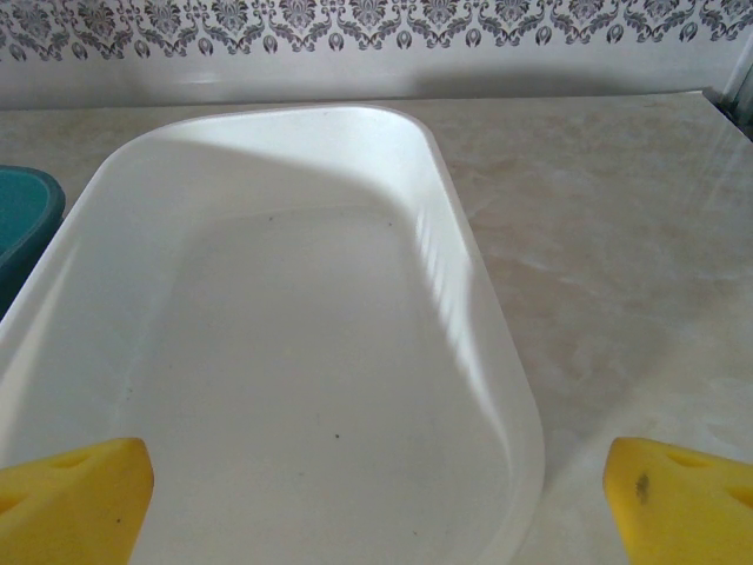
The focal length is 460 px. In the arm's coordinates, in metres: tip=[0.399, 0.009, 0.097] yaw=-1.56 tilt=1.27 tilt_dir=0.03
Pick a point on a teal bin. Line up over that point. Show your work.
Teal bin: pixel (32, 199)
Spot straight below the gripper: below the image
Offset right in the image ≈ -0.179 m
Offset up in the image ≈ 0.160 m
Image right, in the arm's axes = (cos(yaw), sin(yaw)) = (cos(-1.56), sin(-1.56)) = (0.011, -1.000)
Image up, in the arm's axes = (-sin(yaw), cos(yaw)) = (1.000, 0.011)
Move = offset right × image right + offset up × image up = -0.179 × (0.011, -1.000) + 0.160 × (1.000, 0.011) = (0.158, 0.181) m
New position = tip + move = (0.399, 0.009) + (0.158, 0.181) = (0.557, 0.190) m
Length of the move = √(0.158² + 0.181²) = 0.240 m
Lined up to begin with (within 0.02 m)? 0.240 ≥ 0.02, so no
